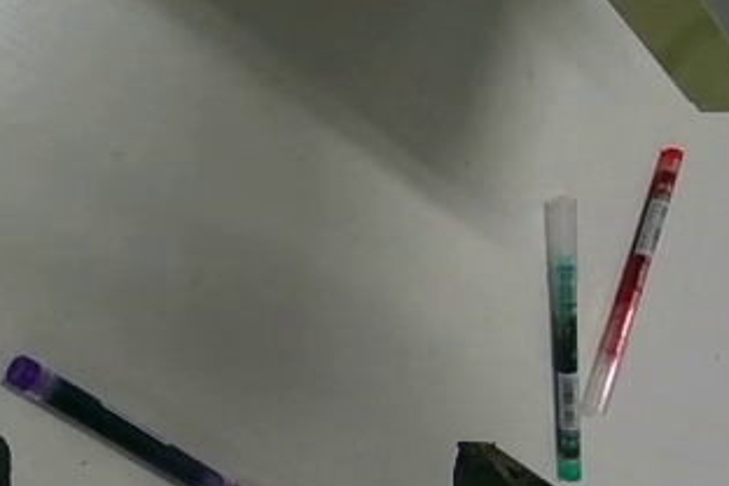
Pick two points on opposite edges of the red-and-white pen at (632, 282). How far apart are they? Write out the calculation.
Real size ≈ 14.3 cm
Edge pixels: (591, 414), (675, 146)
Size in pixels = √((675 − 591)² + (414 − 146)²) = 281 px
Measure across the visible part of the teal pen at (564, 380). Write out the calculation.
Real size ≈ 13.9 cm
Edge pixels: (560, 199), (567, 479)
Size in pixels = √((567 − 560)² + (479 − 199)²) = 280 px
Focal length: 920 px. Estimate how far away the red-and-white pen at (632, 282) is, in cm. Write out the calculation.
Depth = focal length × real size ÷ size in pixels = 920 × 14.3 ÷ 281 = 46.8 cm
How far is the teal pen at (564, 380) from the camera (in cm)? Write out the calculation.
Depth = focal length × real size ÷ size in pixels = 920 × 13.9 ÷ 280 = 45.7 cm
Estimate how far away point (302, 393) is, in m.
0.335
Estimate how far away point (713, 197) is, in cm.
51.2
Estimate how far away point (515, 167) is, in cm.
39.2
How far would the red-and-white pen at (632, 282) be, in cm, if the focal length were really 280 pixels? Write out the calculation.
Depth = focal length × real size ÷ size in pixels = 280 × 14.3 ÷ 281 = 14.2 cm
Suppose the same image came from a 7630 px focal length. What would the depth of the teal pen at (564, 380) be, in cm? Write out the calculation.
Depth = focal length × real size ÷ size in pixels = 7630 × 13.9 ÷ 280 = 378.8 cm
